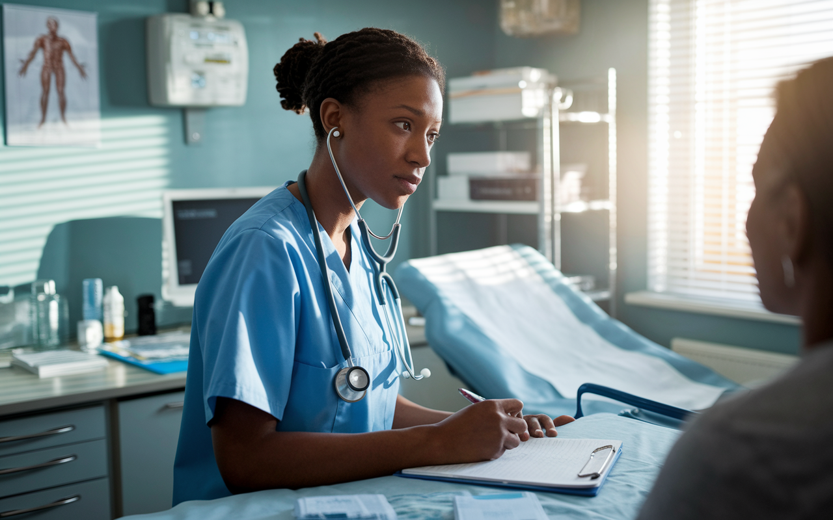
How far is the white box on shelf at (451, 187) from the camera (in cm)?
311.5
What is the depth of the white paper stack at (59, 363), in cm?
202.7
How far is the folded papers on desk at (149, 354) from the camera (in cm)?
219.3
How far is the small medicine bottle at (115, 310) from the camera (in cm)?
235.4
